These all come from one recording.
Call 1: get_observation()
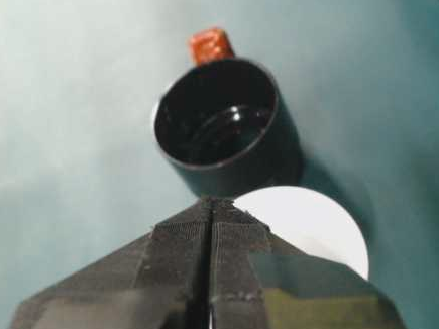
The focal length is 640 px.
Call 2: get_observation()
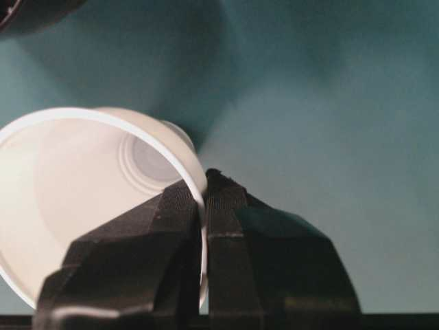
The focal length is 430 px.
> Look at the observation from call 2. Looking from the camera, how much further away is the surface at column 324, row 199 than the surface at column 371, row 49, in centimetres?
roughly 3.0cm
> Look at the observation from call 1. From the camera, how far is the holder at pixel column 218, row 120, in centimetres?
roughly 39.3cm
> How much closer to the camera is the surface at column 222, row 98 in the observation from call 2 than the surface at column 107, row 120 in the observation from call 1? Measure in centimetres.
26.5cm
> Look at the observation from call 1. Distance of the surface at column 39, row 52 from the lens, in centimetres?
roughly 52.7cm
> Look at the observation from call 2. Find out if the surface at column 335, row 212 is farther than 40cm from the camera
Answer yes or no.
no
